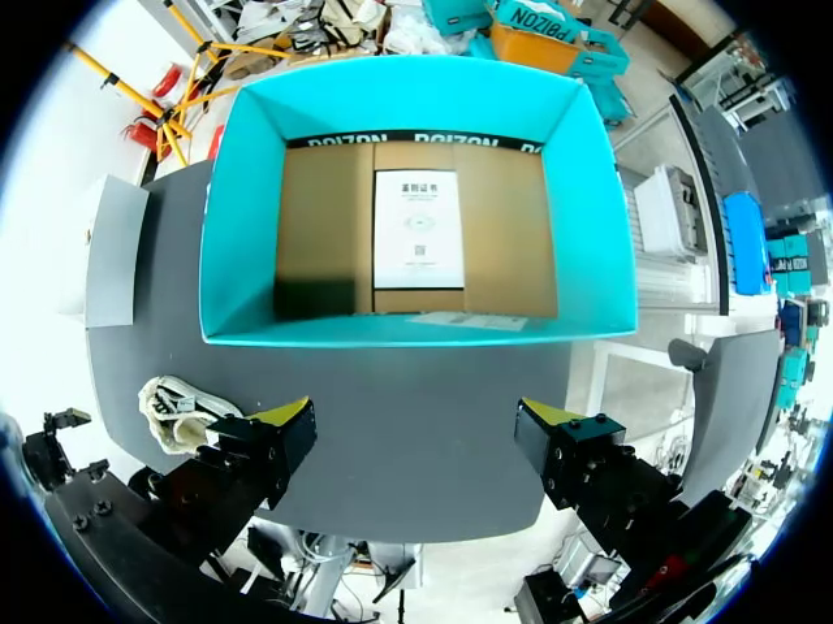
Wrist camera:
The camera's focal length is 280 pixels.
The depth at the paper card is 34.5cm.
To grasp the paper card, the gripper must open about 11.3cm.
The photo places the shoebox at a depth of 25.2cm.
